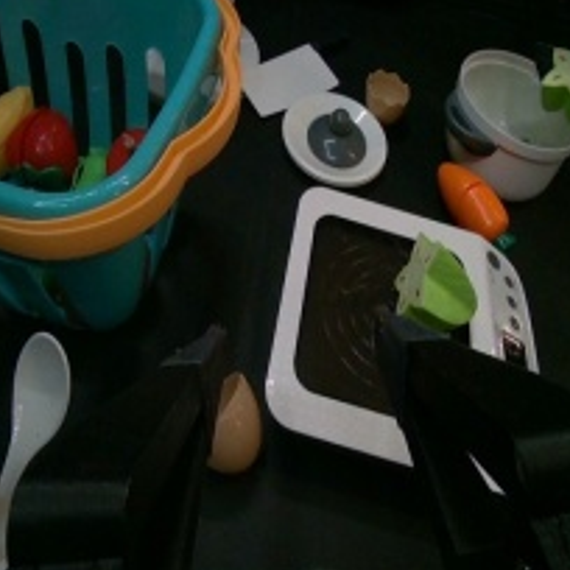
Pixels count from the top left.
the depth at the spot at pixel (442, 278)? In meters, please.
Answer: The depth is 0.298 m.
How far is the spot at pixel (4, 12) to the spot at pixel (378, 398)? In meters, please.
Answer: About 0.366 m.
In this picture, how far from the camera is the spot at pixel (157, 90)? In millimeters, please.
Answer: Close to 346 mm.
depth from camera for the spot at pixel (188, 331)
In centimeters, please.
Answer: I'd estimate 33.4 cm.
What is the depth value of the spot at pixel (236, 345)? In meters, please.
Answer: About 0.333 m.
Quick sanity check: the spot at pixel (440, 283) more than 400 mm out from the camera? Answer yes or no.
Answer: no
